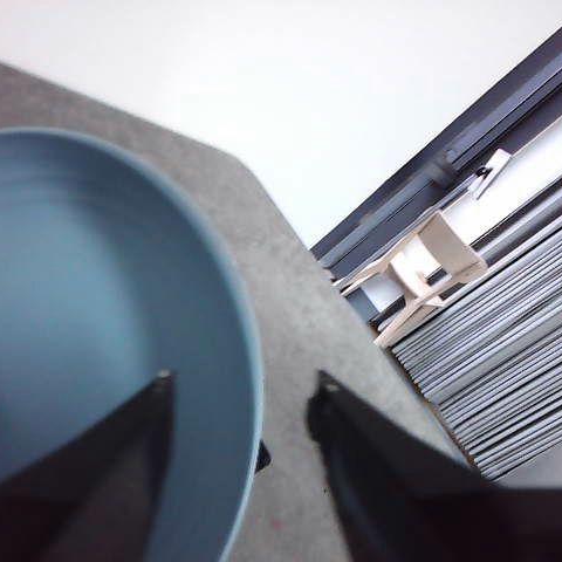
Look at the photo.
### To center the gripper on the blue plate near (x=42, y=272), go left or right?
left

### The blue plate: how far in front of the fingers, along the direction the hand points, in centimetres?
10.7 centimetres

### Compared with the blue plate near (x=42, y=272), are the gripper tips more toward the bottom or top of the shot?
bottom

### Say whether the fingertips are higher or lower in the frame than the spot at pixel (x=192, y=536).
higher

